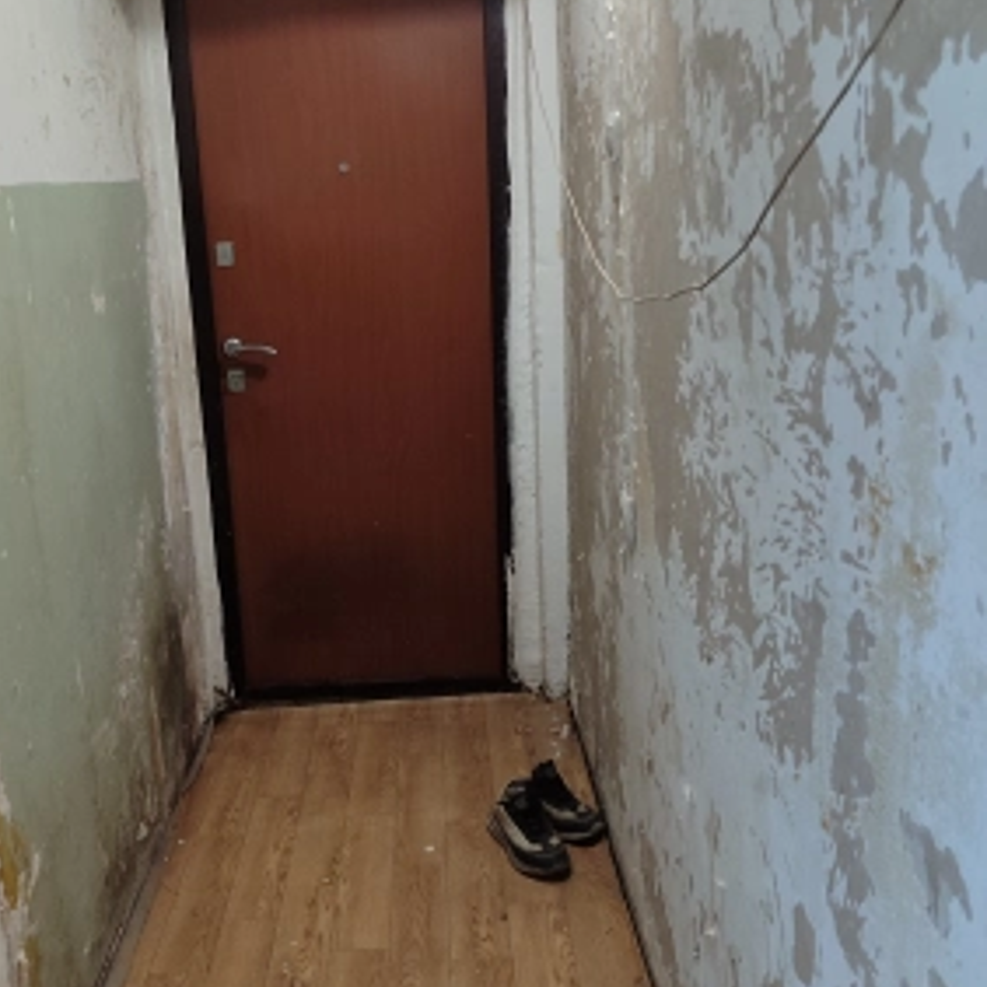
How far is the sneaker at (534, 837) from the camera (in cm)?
260.6
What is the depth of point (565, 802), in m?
2.665
